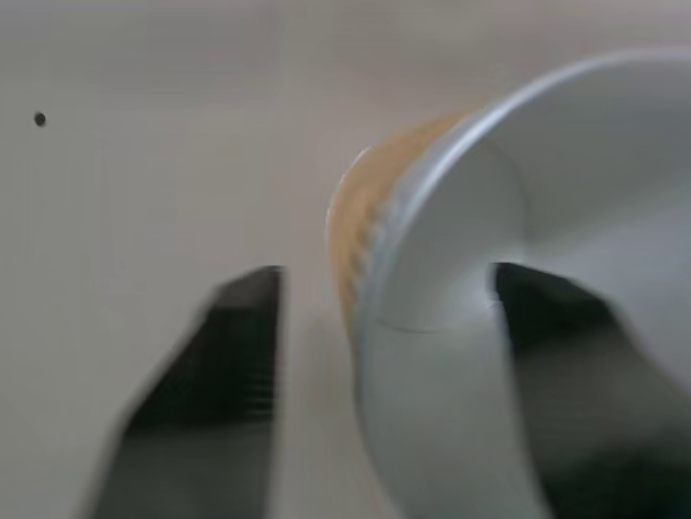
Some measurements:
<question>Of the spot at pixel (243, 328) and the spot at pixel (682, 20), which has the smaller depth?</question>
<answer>spot at pixel (243, 328)</answer>
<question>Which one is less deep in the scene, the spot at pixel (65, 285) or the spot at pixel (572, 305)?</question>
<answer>spot at pixel (572, 305)</answer>
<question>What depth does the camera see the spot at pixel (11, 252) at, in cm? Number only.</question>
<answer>14.9</answer>
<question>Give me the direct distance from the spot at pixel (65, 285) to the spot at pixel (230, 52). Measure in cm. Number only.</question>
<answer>7.4</answer>
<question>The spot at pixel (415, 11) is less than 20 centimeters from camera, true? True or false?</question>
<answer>True</answer>
